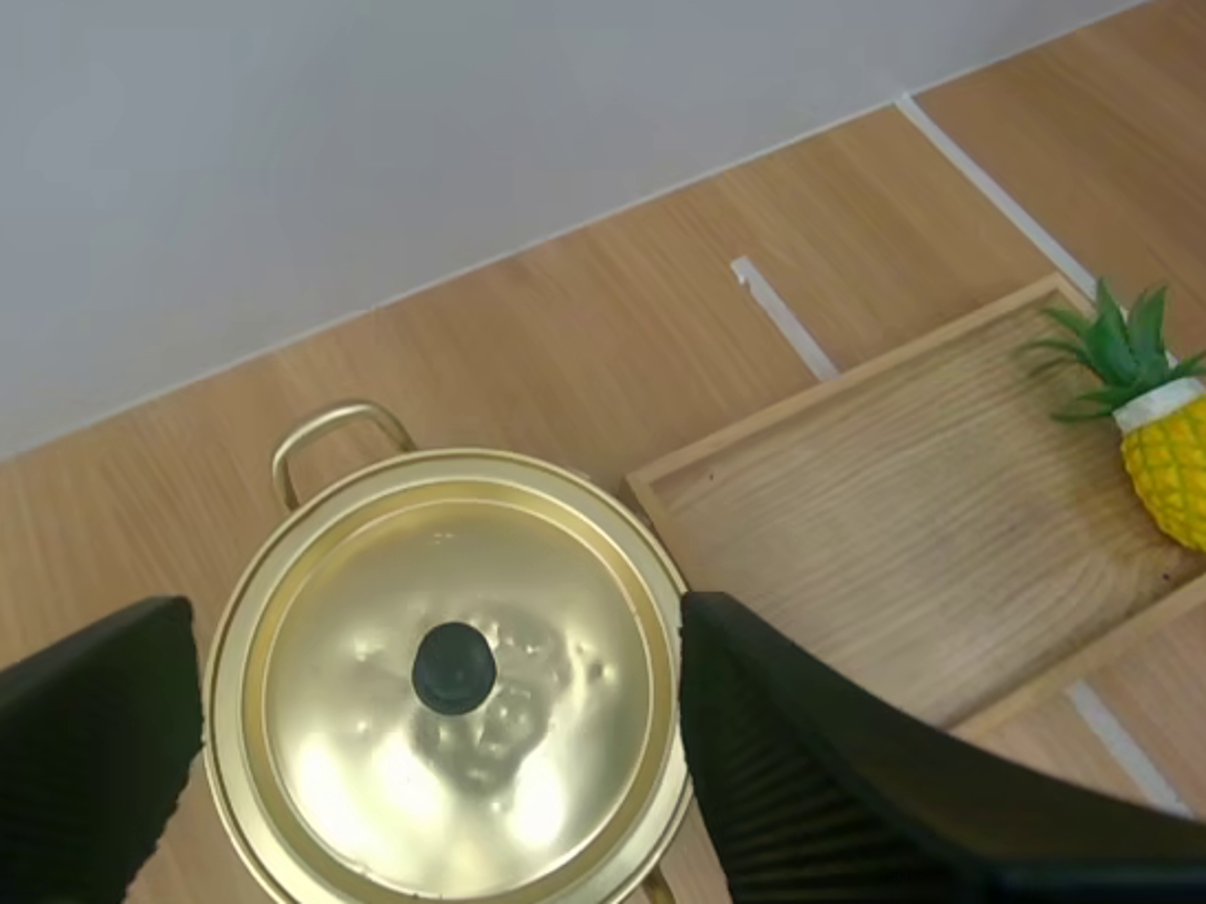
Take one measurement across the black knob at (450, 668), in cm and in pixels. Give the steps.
Real size: about 2.6 cm
Opposite edges: (412, 668), (496, 668)
Size in the image = 496 - 412 = 84 px
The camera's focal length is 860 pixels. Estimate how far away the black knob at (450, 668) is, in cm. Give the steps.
Distance = focal length * real size / size in the image = 860 * 2.6 / 84 = 26.6 cm
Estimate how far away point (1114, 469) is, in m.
0.405
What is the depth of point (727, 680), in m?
0.096
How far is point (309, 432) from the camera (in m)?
0.315
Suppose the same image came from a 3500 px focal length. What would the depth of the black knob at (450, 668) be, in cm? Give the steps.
Distance = focal length * real size / size in the image = 3500 * 2.6 / 84 = 108.3 cm
